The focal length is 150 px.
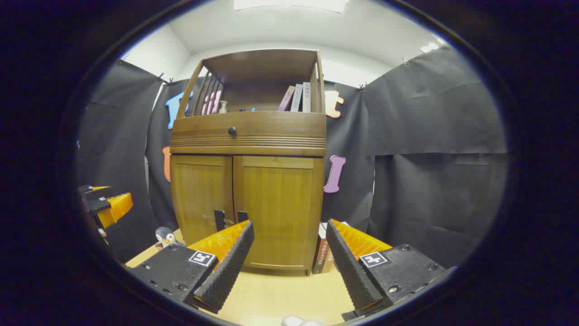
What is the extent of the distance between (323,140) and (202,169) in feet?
1.31

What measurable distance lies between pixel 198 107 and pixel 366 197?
1.33 meters

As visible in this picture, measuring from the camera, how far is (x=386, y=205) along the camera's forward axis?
0.82 meters

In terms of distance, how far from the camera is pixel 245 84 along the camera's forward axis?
0.74 m

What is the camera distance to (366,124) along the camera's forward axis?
40.91 inches

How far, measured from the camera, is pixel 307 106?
0.63 meters

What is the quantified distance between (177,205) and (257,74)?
32.98 inches

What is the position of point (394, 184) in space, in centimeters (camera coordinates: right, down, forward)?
(67.8, 13.1, 76.3)

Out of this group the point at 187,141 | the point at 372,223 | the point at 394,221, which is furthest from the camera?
the point at 372,223

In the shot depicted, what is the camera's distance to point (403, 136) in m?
0.66

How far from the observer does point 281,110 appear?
24.74 inches

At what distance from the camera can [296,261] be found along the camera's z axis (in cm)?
43.9

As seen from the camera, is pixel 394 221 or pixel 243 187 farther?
pixel 394 221

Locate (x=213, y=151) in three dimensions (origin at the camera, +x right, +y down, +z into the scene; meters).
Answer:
(-0.239, -0.054, 0.402)

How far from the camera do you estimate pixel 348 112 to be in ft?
3.36

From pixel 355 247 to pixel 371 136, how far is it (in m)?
1.14

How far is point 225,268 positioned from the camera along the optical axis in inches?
2.53

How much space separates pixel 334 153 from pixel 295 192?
684mm

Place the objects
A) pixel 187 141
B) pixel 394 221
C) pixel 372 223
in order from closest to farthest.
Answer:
1. pixel 187 141
2. pixel 394 221
3. pixel 372 223

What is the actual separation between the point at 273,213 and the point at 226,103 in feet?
2.35

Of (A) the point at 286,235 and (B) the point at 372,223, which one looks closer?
(A) the point at 286,235

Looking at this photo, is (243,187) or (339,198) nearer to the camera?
(243,187)

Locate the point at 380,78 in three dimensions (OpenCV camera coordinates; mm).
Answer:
(703, -782, 765)
